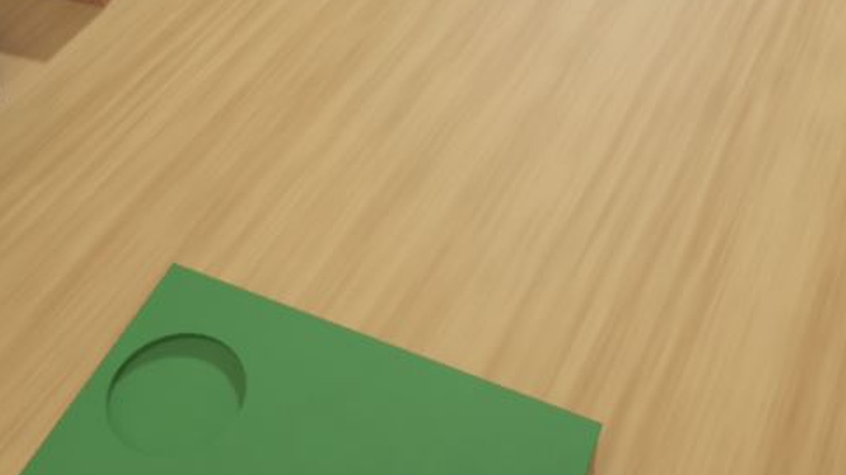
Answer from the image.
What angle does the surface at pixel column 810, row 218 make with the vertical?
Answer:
90 deg
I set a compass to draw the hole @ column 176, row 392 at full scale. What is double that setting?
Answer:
53 mm
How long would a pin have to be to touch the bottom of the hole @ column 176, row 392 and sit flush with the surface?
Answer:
5 mm
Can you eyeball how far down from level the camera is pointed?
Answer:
55 deg
